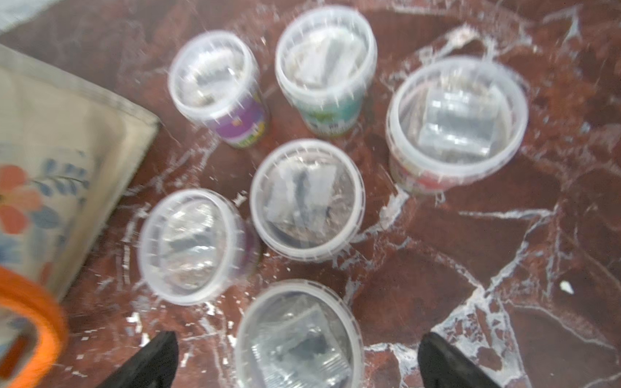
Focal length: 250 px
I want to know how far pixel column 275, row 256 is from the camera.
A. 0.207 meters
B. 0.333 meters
A. 0.207 meters
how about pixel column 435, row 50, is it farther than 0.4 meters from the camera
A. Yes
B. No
B. No
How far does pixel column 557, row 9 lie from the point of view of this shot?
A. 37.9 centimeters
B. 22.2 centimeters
B. 22.2 centimeters
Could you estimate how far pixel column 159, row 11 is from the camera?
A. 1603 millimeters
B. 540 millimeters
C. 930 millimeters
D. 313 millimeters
D. 313 millimeters
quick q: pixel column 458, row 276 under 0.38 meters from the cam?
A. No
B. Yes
B. Yes
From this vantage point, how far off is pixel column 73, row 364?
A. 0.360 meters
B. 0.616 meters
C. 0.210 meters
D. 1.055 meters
C. 0.210 meters
